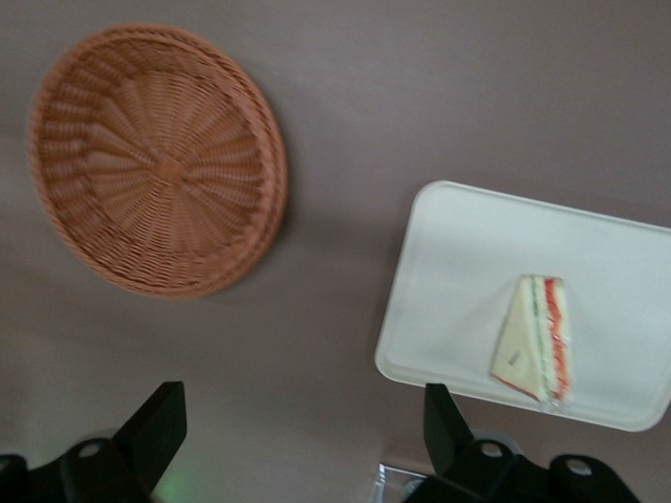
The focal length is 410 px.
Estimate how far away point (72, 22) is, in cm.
45.8
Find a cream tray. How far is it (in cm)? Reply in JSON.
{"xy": [461, 263], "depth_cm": 49.6}
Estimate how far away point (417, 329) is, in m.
0.523
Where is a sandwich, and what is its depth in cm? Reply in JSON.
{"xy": [537, 340], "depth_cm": 45.2}
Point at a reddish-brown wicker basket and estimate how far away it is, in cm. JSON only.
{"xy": [158, 157], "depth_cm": 47.6}
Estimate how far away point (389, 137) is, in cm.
46.4
